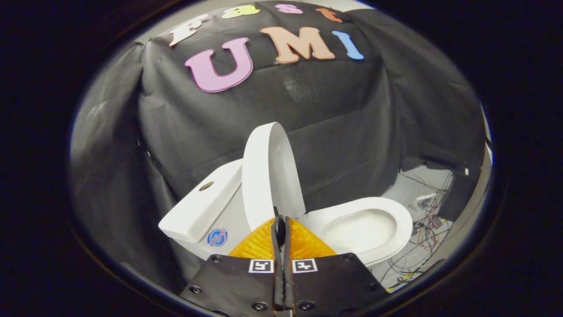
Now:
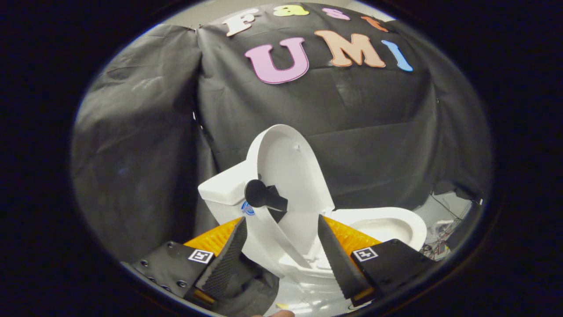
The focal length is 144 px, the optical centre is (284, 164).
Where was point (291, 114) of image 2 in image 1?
[238, 122]
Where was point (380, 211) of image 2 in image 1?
[355, 204]
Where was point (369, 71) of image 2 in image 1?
[318, 64]
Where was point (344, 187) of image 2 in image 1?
[308, 186]
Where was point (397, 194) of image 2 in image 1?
[365, 181]
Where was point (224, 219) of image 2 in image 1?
[200, 254]
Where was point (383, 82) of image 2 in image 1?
[333, 74]
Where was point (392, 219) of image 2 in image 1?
[368, 210]
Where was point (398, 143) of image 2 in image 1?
[355, 133]
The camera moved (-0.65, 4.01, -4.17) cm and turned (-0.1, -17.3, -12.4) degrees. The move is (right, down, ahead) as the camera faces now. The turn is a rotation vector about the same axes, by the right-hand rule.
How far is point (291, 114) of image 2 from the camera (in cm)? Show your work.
In image 1: (238, 122)
Lens distortion: too large to triangulate
Estimated depth: about 61.7 cm
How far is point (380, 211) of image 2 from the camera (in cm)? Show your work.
In image 1: (355, 204)
Lens distortion: too large to triangulate
Estimated depth: about 42.3 cm
